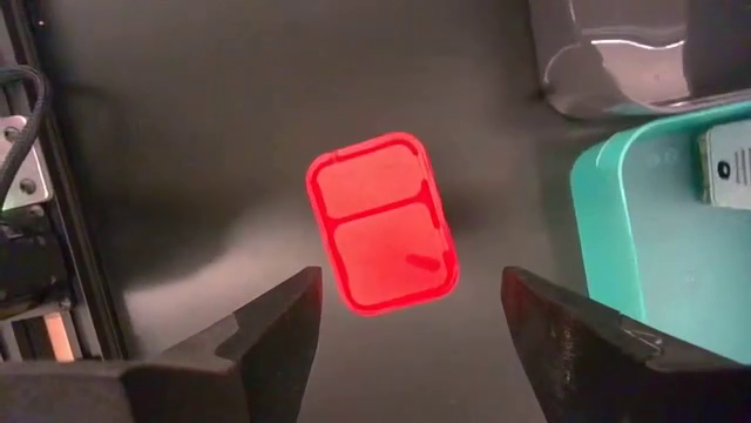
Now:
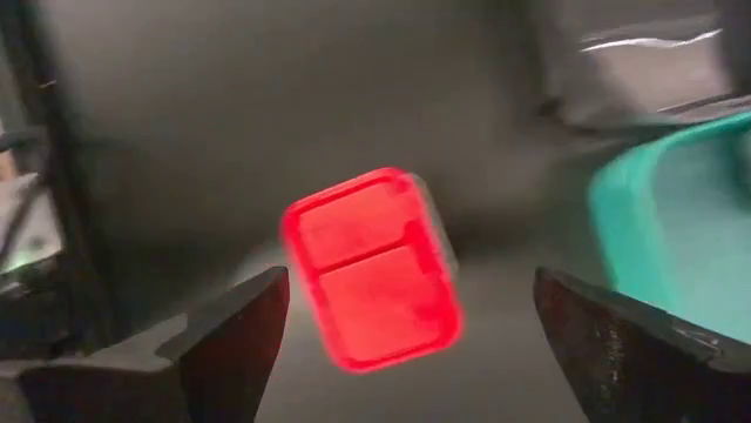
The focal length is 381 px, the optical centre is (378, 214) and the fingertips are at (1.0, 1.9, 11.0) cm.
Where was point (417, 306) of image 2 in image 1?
[422, 257]
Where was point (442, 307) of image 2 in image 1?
[446, 260]
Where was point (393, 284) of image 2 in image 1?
[401, 238]
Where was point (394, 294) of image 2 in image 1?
[401, 246]
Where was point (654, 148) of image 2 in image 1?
[633, 133]
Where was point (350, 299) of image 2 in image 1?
[360, 248]
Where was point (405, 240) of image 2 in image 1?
[419, 197]
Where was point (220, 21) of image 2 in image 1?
out of view
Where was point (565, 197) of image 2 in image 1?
[546, 178]
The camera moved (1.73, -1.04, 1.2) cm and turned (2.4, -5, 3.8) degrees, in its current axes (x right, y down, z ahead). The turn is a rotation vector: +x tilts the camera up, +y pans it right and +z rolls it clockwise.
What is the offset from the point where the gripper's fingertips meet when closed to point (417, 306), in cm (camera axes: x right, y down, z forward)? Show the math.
In image 1: (422, 257)
Lens distortion: small
Without the rotation = (422, 257) rotated by (-2.4, 5, -3.8) degrees = (460, 270)
Disparity in x = 460 - 417 = 43 px
Pixels from centre = 460 - 378 = 82 px
Depth = (focal length * move right - pixels from centre * move ahead) / disparity = (381 * 1.73 - 82 * 1.2) / 43 = (659.13 - 98.4) / 43 = 560.73 / 43 = 13.0 cm
Right of the camera = (x - centre x) * depth / focal length = (417 - 378) * 13.0 / 381 = 1.3 cm
Down from the camera = (y - centre y) * depth / focal length = (306 - 214) * 13.0 / 381 = 3.1 cm
From the fingertips = (right, down, depth) - fingertips = (1.3, 3.1, 13.0) - (1.0, 1.9, 11.0) = (0.3, 1.2, 2.0) cm
Would the fingertips close on that exact spot? no
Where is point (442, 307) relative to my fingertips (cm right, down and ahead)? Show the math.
In image 1: (446, 260)
Lens distortion: small
Without the rotation = (446, 260) rotated by (-2.4, 5, -3.8) degrees = (485, 272)
Disparity in x = 485 - 442 = 43 px
Pixels from centre = 485 - 378 = 107 px
Depth = (focal length * move right - pixels from centre * move ahead) / disparity = (381 * 1.73 - 107 * 1.2) / 43 = (659.13 - 128.4) / 43 = 530.73 / 43 = 12.3 cm
Right of the camera = (x - centre x) * depth / focal length = (442 - 378) * 12.3 / 381 = 2.1 cm
Down from the camera = (y - centre y) * depth / focal length = (307 - 214) * 12.3 / 381 = 3.0 cm
From the fingertips = (right, down, depth) - fingertips = (2.1, 3.0, 12.3) - (1.0, 1.9, 11.0) = (1.1, 1.1, 1.3) cm
Would the fingertips close on that exact spot? maybe
